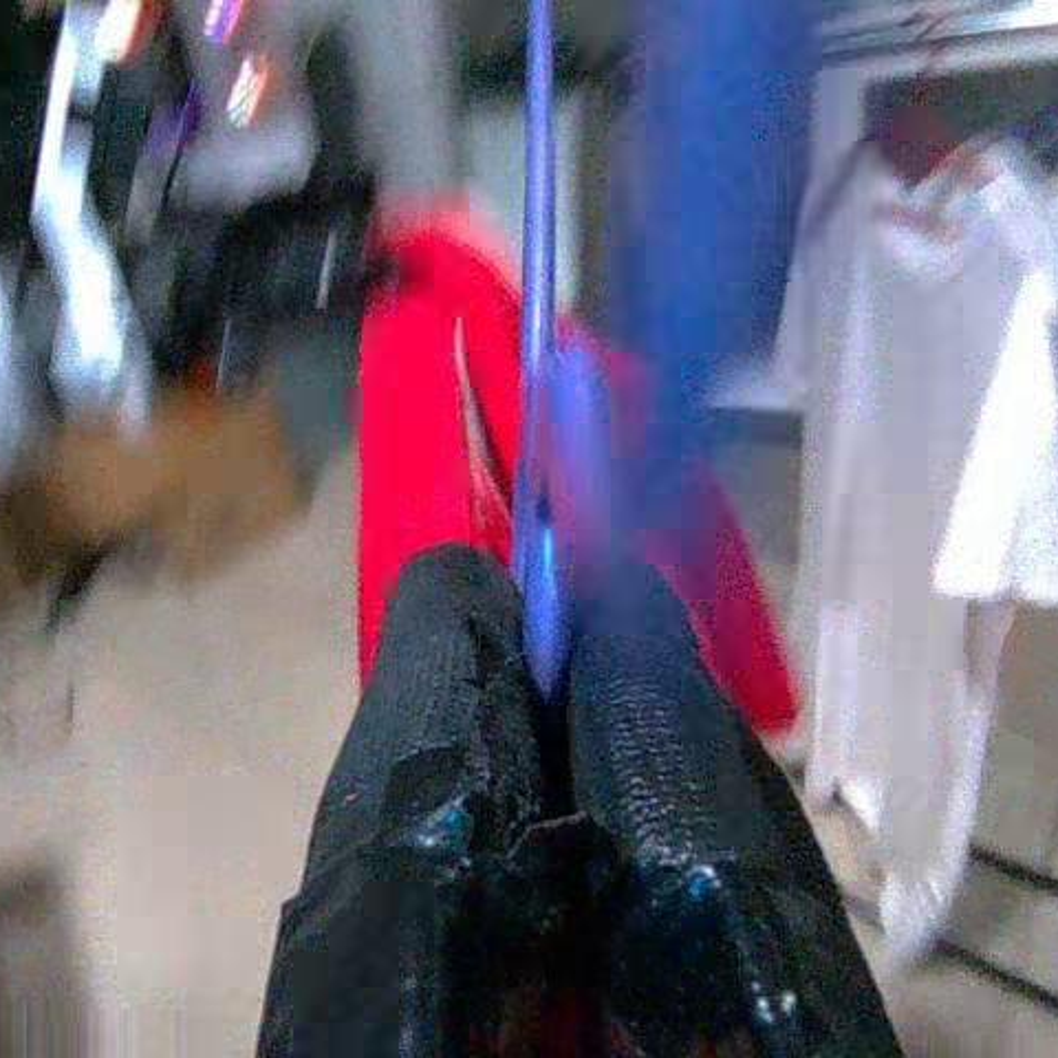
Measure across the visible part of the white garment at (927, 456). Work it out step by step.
Real size ≈ 60.7 cm
Opposite edges: (913, 190), (952, 894)
Size in the image = √((952 - 913)² + (894 - 190)²) = 705 px
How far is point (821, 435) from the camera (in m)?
0.839
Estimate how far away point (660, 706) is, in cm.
6.5
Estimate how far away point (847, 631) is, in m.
0.878
